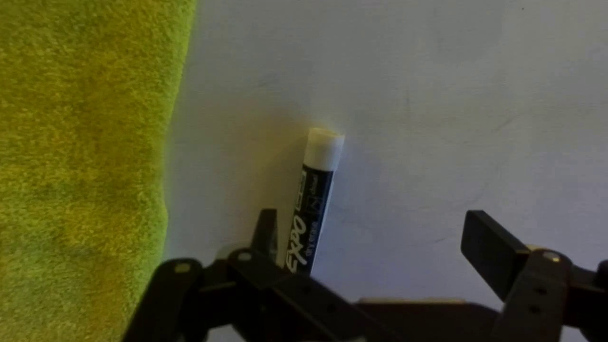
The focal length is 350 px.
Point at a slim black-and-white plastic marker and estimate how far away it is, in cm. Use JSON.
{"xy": [313, 204], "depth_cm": 17.6}
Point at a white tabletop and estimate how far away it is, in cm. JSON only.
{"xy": [403, 166], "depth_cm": 19.1}
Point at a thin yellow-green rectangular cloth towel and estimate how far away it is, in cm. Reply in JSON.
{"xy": [85, 166], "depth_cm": 16.7}
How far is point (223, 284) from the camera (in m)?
0.111
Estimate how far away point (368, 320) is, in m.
0.077
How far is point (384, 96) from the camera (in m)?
0.178
